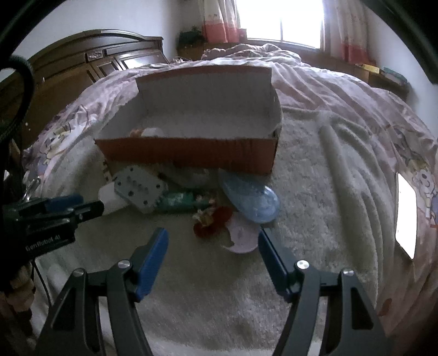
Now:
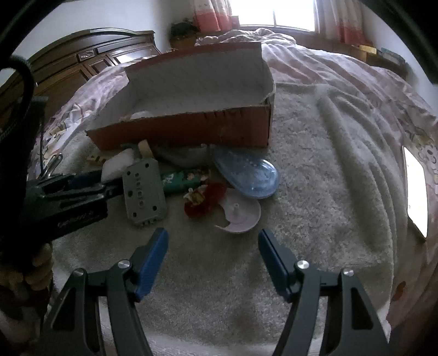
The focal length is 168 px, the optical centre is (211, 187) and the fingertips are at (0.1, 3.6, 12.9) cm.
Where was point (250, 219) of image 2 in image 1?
[252, 241]
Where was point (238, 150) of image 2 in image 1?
[244, 176]
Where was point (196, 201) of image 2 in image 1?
[205, 223]
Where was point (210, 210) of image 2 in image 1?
[217, 231]
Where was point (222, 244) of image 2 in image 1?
[226, 263]
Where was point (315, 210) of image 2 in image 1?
[309, 235]
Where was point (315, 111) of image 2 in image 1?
[316, 139]
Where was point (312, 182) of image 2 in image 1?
[309, 209]
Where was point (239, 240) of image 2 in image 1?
[241, 259]
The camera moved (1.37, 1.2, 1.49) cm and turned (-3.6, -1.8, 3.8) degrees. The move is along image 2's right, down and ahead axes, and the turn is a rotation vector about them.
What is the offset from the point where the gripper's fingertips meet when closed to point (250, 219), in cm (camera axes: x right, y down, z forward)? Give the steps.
In image 1: (252, 241)
Lens distortion: too large to triangulate
Estimated depth ≈ 13.5 cm
Right of the camera = (x − centre x) × depth ÷ focal length = (250 − 211) × 13.5 ÷ 168 = 3.1 cm
Down from the camera = (y − centre y) × depth ÷ focal length = (219 − 187) × 13.5 ÷ 168 = 2.6 cm
From the fingertips = (right, down, depth) − fingertips = (3.1, 2.6, 13.5) − (0.1, 3.6, 12.9) = (3.0, -1.0, 0.6) cm
Between the fingers? maybe
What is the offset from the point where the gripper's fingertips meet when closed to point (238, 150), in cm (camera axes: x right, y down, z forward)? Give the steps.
In image 1: (244, 176)
Lens distortion: small
Without the rotation = (244, 176) rotated by (3.6, 1.8, -3.8) degrees = (249, 163)
Parallax in y = 163 − 150 = 13 px
Pixels from centre = 163 − 187 = -24 px
Depth = (focal length × move down − pixels from centre × move ahead) ÷ parallax = (168 × 1.2 − (-24) × 1.49) ÷ 13 = (201.6 − (-35.76)) ÷ 13 = 237.36 ÷ 13 = 18.3 cm
Right of the camera = (x − centre x) × depth ÷ focal length = (238 − 211) × 18.3 ÷ 168 = 2.9 cm
Down from the camera = (y − centre y) × depth ÷ focal length = (150 − 187) × 18.3 ÷ 168 = -4.0 cm
From the fingertips = (right, down, depth) − fingertips = (2.9, -4.0, 18.3) − (0.1, 3.6, 12.9) = (2.8, -7.6, 5.4) cm
Between the fingers? no
